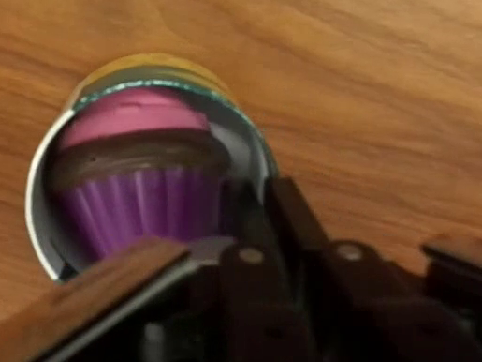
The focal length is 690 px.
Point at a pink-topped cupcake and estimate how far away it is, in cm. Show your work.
Pixel: (140, 161)
Endpoints: (49, 186), (226, 152)
Size in the image = √((226 − 49)² + (186 − 152)²) = 180 px
Physical size ≈ 4.7 cm
Depth = focal length × physical size / size in the image = 690 × 4.7 / 180 = 18.0 cm
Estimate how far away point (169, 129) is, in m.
0.179
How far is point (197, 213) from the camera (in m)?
0.172
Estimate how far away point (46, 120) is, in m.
0.231
